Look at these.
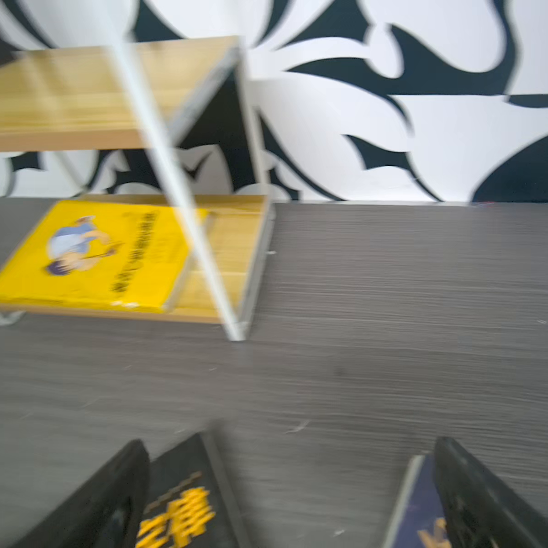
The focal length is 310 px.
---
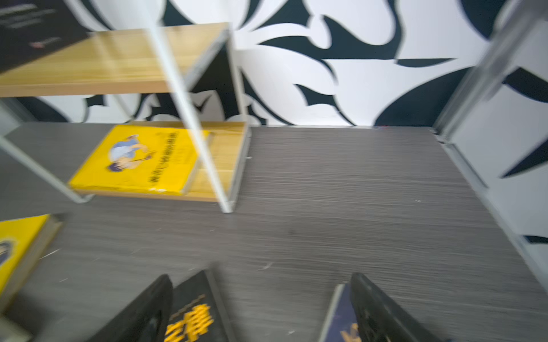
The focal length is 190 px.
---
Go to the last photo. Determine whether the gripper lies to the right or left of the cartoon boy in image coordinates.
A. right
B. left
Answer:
A.
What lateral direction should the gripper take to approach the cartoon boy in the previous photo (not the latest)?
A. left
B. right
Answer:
A.
